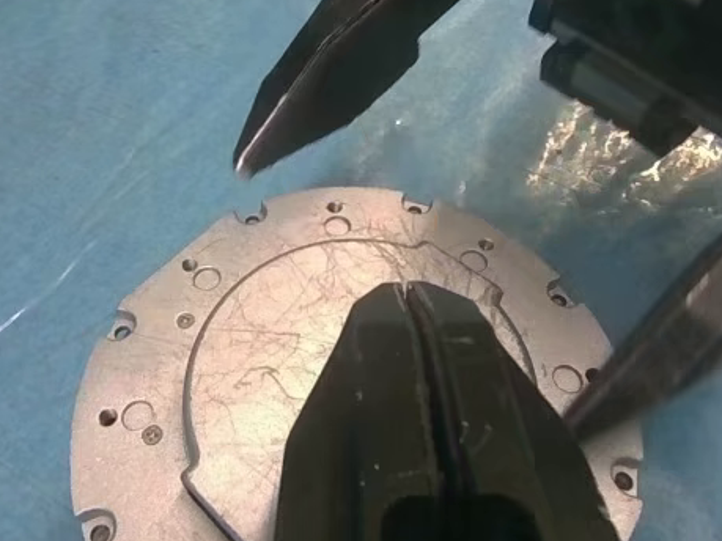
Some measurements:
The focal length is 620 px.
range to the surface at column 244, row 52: 21 cm
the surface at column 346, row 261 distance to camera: 12 cm
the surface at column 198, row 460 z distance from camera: 10 cm
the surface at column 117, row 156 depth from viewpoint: 18 cm
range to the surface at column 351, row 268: 12 cm
